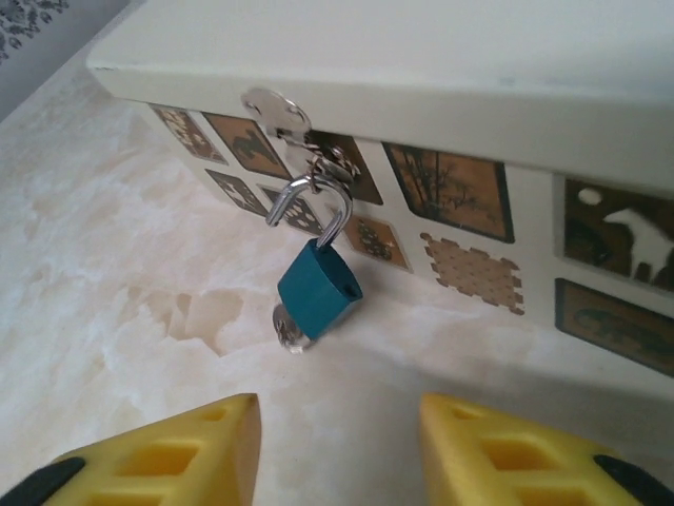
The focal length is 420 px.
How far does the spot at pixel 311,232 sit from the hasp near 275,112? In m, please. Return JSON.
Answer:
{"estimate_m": 0.073}
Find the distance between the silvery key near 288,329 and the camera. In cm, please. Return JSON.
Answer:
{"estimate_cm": 14.5}
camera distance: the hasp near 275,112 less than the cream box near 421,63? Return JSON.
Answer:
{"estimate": false}
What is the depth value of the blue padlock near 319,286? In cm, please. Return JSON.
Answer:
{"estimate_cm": 12.6}
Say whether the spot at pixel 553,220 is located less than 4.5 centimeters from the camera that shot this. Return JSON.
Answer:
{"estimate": false}
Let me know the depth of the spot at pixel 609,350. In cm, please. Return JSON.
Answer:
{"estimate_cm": 10.7}
